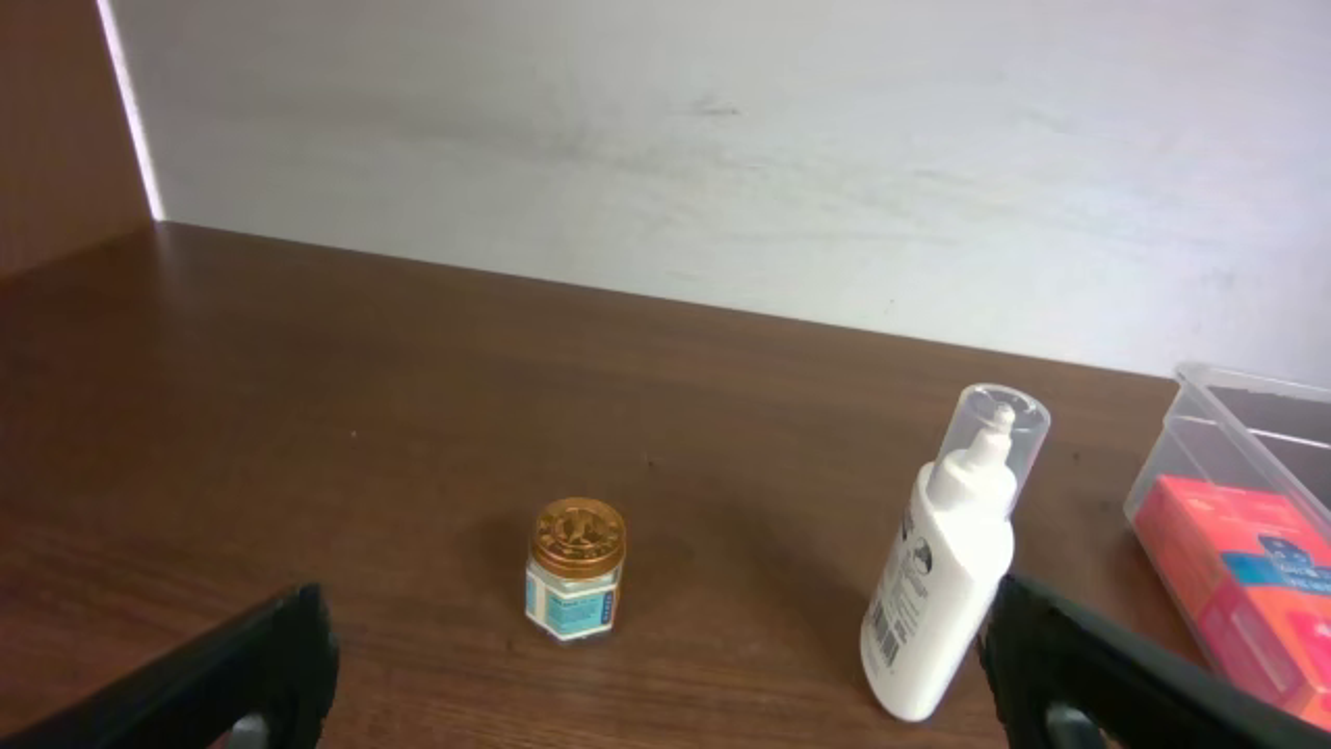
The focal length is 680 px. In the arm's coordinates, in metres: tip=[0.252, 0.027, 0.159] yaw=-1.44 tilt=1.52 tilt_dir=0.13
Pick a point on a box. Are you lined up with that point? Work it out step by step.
Box: pixel (1228, 510)
Spot straight below the gripper: below the image
Offset right in the image ≈ 0.300 m
Offset up in the image ≈ 0.197 m
Image right, in the arm's axes = (cos(yaw), sin(yaw)) = (cos(-1.44), sin(-1.44)) = (0.130, -0.991)
Image up, in the arm's axes = (-sin(yaw), cos(yaw)) = (0.991, 0.130)
Move = offset right × image right + offset up × image up = 0.300 × (0.130, -0.991) + 0.197 × (0.991, 0.130) = (0.234, -0.272) m
Target = tip + move = (0.252, 0.027) + (0.234, -0.272) = (0.486, -0.245) m
Distance to move = √(0.234² + (-0.272)²) = 0.359 m
Lined up (within 0.02 m)? 0.359 ≥ 0.02, so no
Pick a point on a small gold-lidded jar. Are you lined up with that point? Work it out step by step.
Small gold-lidded jar: pixel (579, 539)
Spot straight below the gripper: below the image
Offset right in the image ≈ -0.021 m
Offset up in the image ≈ 0.141 m
Image right, in the arm's axes = (cos(yaw), sin(yaw)) = (cos(-1.44), sin(-1.44)) = (0.130, -0.991)
Image up, in the arm's axes = (-sin(yaw), cos(yaw)) = (0.991, 0.130)
Move = offset right × image right + offset up × image up = -0.021 × (0.130, -0.991) + 0.141 × (0.991, 0.130) = (0.137, 0.039) m
Target = tip + move = (0.252, 0.027) + (0.137, 0.039) = (0.389, 0.066) m
Distance to move = √(0.137² + 0.039²) = 0.142 m
Lined up (within 0.02 m)? 0.142 ≥ 0.02, so no
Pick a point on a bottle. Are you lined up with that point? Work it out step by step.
Bottle: pixel (949, 560)
Spot straight below the gripper: below the image
Offset right in the image ≈ 0.109 m
Offset up in the image ≈ 0.105 m
Image right, in the arm's axes = (cos(yaw), sin(yaw)) = (cos(-1.44), sin(-1.44)) = (0.130, -0.991)
Image up, in the arm's axes = (-sin(yaw), cos(yaw)) = (0.991, 0.130)
Move = offset right × image right + offset up × image up = 0.109 × (0.130, -0.991) + 0.105 × (0.991, 0.130) = (0.118, -0.094) m
Target = tip + move = (0.252, 0.027) + (0.118, -0.094) = (0.370, -0.067) m
Distance to move = √(0.118² + (-0.094)²) = 0.151 m
Lined up (within 0.02 m)? 0.151 ≥ 0.02, so no
